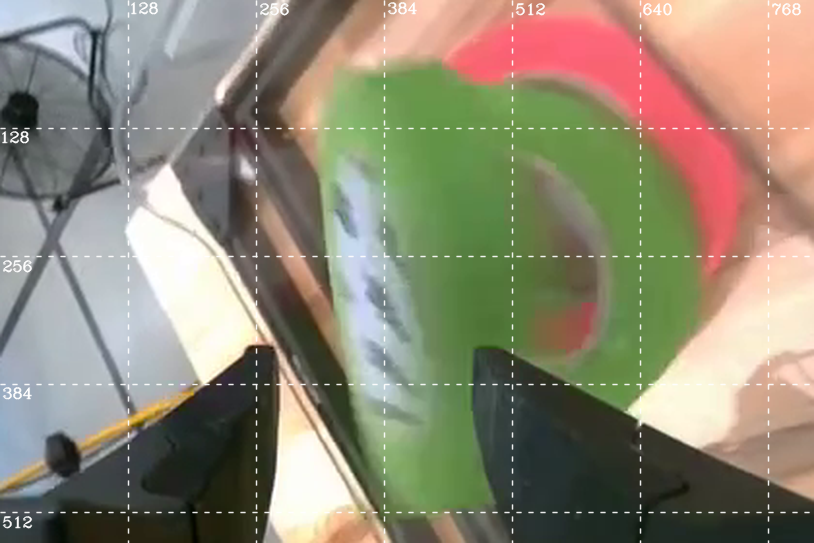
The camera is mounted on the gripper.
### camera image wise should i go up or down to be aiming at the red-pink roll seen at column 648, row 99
Up

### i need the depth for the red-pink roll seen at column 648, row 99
About 19.6 centimeters

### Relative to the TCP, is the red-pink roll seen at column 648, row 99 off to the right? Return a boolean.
True

